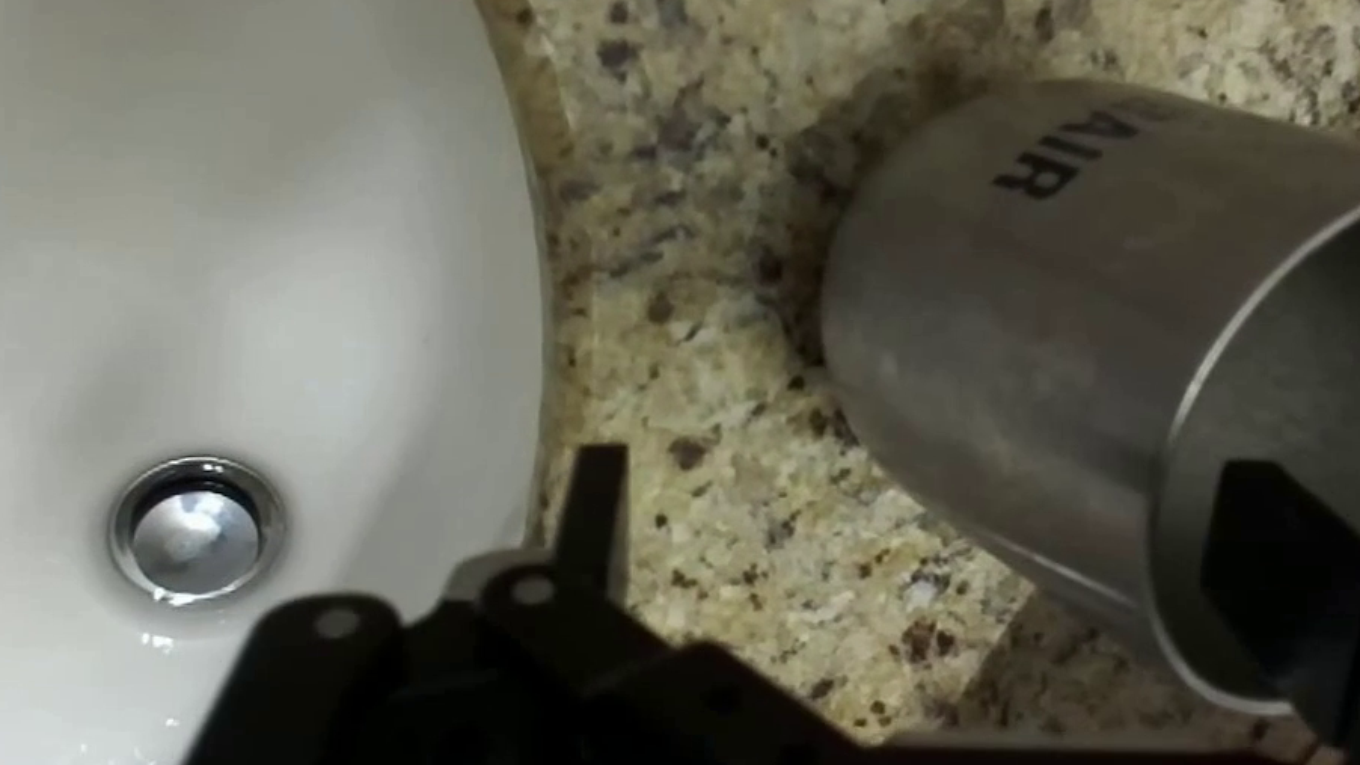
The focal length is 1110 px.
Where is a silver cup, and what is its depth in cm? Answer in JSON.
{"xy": [1160, 287], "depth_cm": 14.1}
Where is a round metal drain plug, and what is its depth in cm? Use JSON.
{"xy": [195, 516], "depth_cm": 34.9}
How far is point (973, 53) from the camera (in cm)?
22.7
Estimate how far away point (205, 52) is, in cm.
29.3
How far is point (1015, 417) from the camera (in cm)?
15.8
